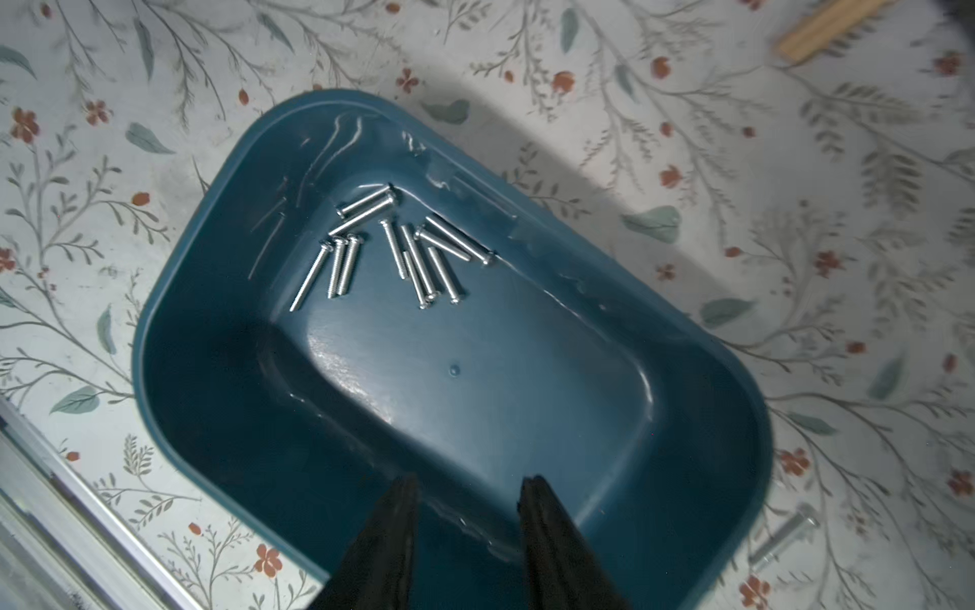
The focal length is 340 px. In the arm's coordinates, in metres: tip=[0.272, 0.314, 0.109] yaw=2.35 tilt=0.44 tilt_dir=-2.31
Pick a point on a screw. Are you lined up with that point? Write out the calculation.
Screw: pixel (387, 221)
Going straight down, the gripper lands at: (481, 387)
Offset right in the picture ≈ -0.053 m
Offset up in the picture ≈ 0.089 m
Picture right, in the arm's axes = (cos(yaw), sin(yaw)) = (cos(2.35), sin(2.35)) = (-0.703, 0.711)
Picture up, in the arm's axes = (-sin(yaw), cos(yaw)) = (-0.711, -0.703)
Move = offset right × picture right + offset up × picture up = -0.053 × (-0.703, 0.711) + 0.089 × (-0.711, -0.703) = (-0.026, -0.100) m
Goal = tip + move = (0.272, 0.314) + (-0.026, -0.100) = (0.246, 0.214) m
Length of the move = √((-0.026)² + (-0.100)²) = 0.103 m
Lined up (within 0.02 m)? 0.103 ≥ 0.02, so no
